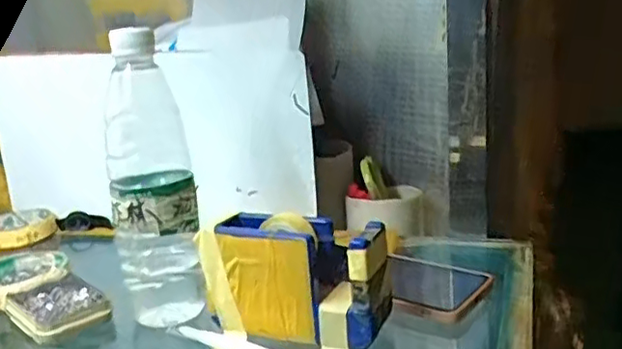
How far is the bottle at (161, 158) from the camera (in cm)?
49.1
